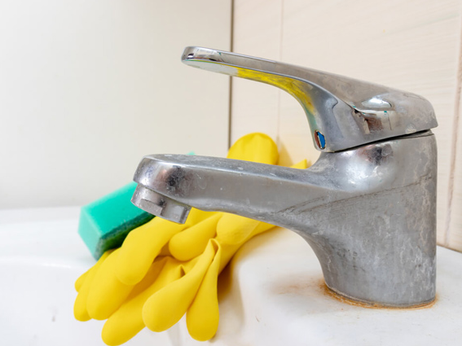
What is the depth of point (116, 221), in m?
0.397
